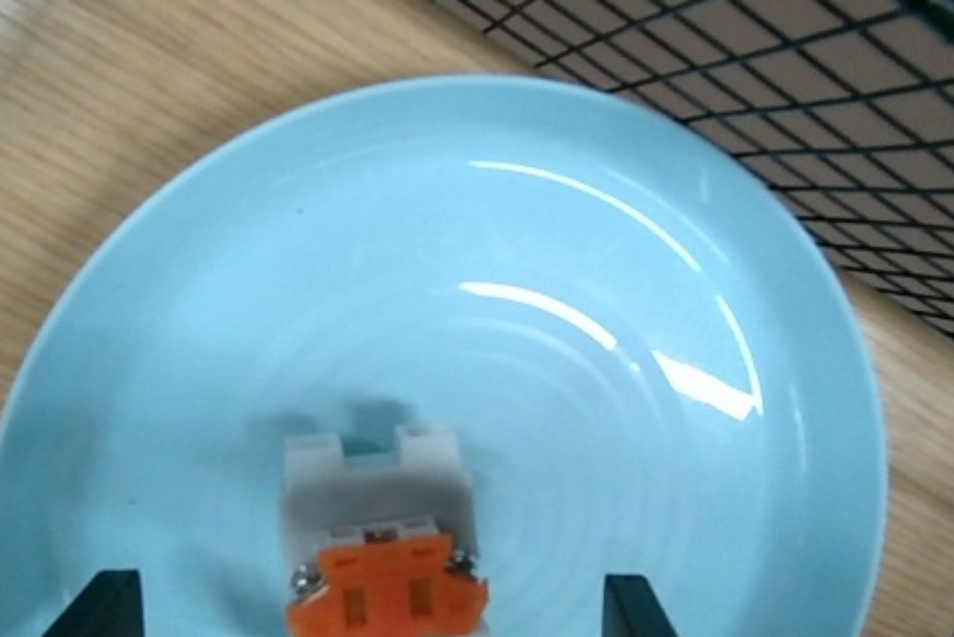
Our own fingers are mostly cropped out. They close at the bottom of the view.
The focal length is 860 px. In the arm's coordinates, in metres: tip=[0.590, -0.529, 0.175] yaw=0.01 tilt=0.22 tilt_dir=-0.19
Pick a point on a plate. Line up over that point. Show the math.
Plate: at (523, 263)
Where the gripper would land: (372, 627)
Error right in the image ≈ 0.036 m
Error up in the image ≈ 0.068 m
Image right, in the arm's axes = (cos(yaw), sin(yaw)) = (cos(0.01), sin(0.01)) = (1.000, 0.010)
Image up, in the arm's axes = (-sin(yaw), cos(yaw)) = (-0.010, 1.000)
Move = error right · image right + error up · image up = 0.036 · (1.000, 0.010) + 0.068 · (-0.010, 1.000) = (0.035, 0.068) m
Target = tip + move = (0.590, -0.529) + (0.035, 0.068) = (0.625, -0.461) m
Distance to move = √(0.035² + 0.068²) = 0.076 m
Lined up to begin with (within 0.02 m)? 0.076 ≥ 0.02, so no
